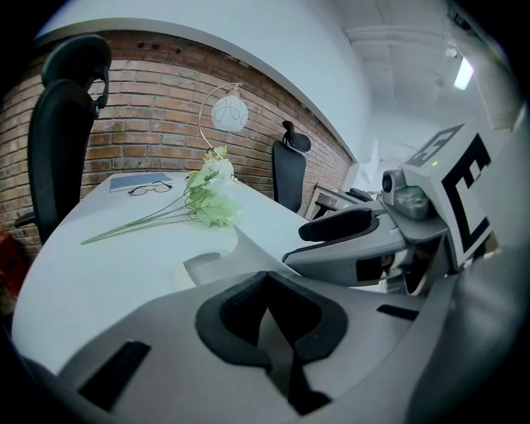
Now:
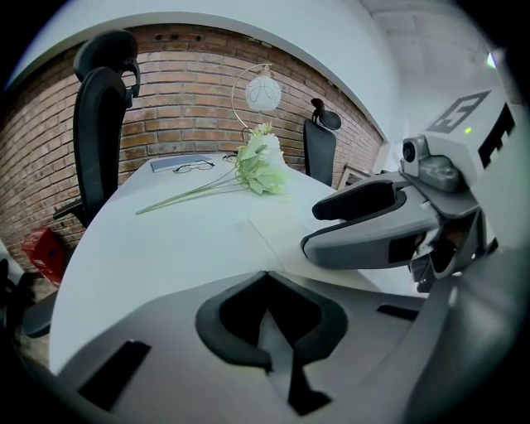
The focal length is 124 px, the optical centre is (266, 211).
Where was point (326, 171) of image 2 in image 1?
[295, 192]
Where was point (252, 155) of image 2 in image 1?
[200, 183]
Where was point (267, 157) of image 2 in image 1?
[214, 187]
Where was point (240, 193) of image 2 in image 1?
[188, 223]
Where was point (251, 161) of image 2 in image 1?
[198, 189]
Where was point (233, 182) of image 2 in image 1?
[181, 211]
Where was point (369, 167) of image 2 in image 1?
[339, 186]
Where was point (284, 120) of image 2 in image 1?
[255, 141]
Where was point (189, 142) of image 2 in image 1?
[154, 158]
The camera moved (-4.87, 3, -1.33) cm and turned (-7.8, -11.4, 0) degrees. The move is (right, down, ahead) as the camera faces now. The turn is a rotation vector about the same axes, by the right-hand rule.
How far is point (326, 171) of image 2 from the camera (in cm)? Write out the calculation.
In image 1: (295, 192)
Lens distortion: too large to triangulate
Depth by eye ≈ 84.5 cm
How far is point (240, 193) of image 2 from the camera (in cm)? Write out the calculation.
In image 1: (188, 223)
Lens distortion: too large to triangulate
Depth by eye ≈ 24.8 cm
